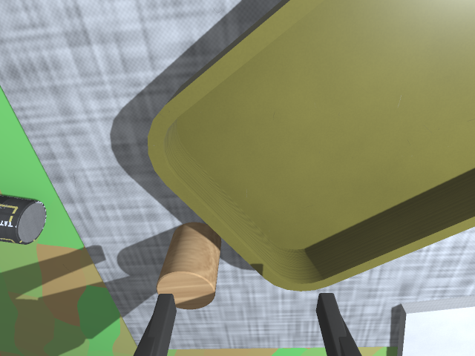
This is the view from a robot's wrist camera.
How big is the gap between the gripper tips and the cylinder @ (191, 266)? [inches] -> About 1.5 inches
Is the tray @ (329, 136) still farther away than 4 inches along the line the tool tip is pointing? -> No
Would the tile @ (438, 328) remain out ahead of the end effector after it moves 4 inches forward? -> No
